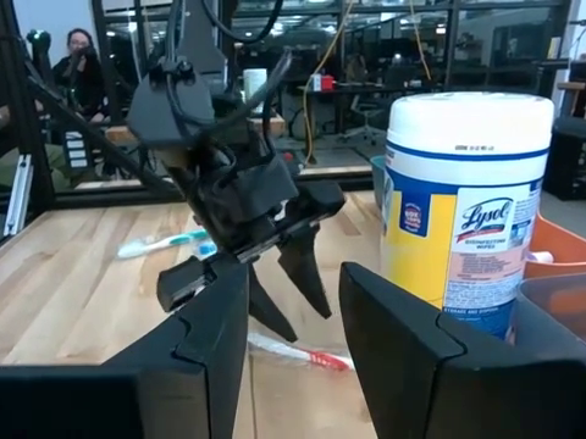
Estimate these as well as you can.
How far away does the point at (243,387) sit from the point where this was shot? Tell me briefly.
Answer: The z-distance from the camera to the point at (243,387) is 315 millimeters.
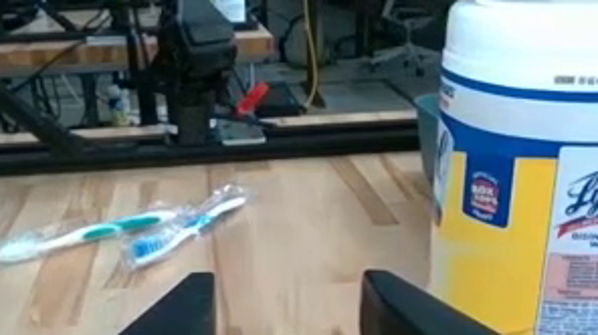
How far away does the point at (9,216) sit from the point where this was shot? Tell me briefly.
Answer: The z-distance from the camera to the point at (9,216) is 615 millimeters.
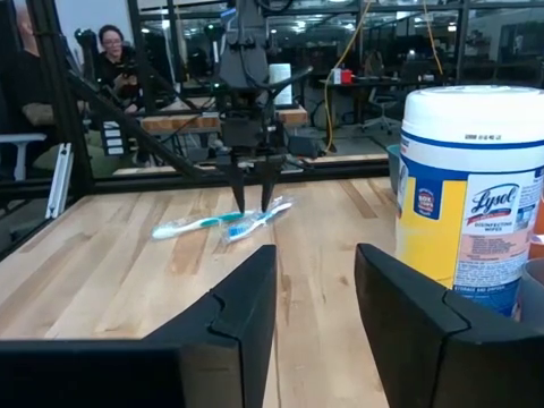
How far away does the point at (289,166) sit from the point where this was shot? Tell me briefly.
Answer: The z-distance from the camera to the point at (289,166) is 785 millimeters.
